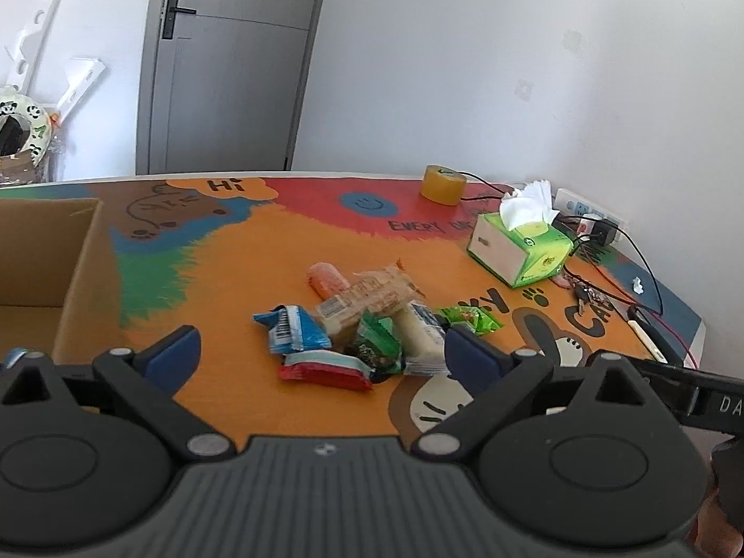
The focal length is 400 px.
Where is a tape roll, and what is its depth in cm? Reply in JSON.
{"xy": [444, 184], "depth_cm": 67.3}
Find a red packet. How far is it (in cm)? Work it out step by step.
Location: (325, 369)
Endpoints: (283, 362), (370, 374)
Apparent size = √((370 - 283)² + (374 - 362)²) = 88 px
Real size ≈ 6.5 cm
Distance = focal length · real size / apparent size = 400 · 6.5 / 88 = 29.5 cm
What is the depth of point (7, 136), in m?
1.201
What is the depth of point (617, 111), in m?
0.684
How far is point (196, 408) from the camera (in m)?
0.237
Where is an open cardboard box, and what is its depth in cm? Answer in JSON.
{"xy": [0, 274], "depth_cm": 23.5}
